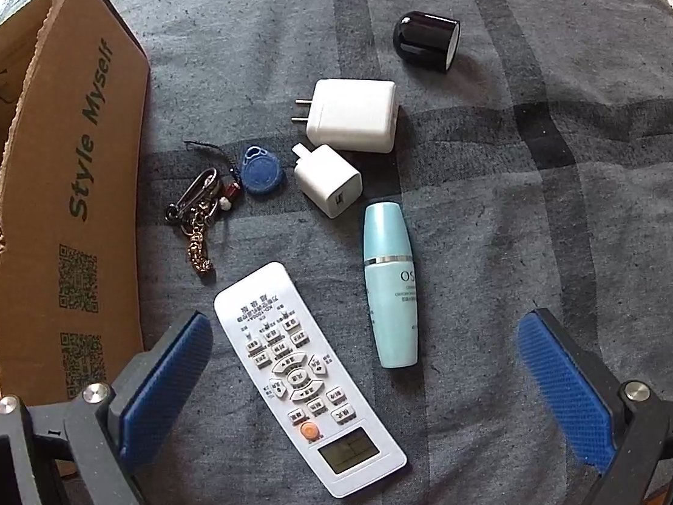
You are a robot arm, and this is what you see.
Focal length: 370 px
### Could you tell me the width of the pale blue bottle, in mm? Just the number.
25

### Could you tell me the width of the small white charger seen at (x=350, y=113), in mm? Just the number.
53

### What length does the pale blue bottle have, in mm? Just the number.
88

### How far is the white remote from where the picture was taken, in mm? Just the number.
181

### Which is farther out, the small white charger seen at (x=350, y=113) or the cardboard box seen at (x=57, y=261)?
small white charger

